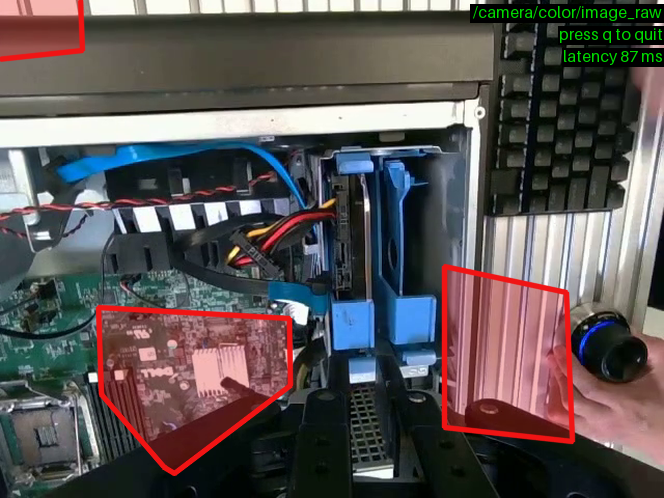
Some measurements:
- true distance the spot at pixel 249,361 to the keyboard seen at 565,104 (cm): 34.2
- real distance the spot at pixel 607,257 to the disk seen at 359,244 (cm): 32.9
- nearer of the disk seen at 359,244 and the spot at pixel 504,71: disk seen at 359,244
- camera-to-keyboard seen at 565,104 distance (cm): 32.4
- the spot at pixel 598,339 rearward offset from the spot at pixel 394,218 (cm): 15.4
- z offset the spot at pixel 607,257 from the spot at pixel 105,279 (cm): 7.5
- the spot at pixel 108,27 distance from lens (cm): 15.5
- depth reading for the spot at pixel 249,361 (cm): 36.5
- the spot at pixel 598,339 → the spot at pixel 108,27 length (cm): 44.7
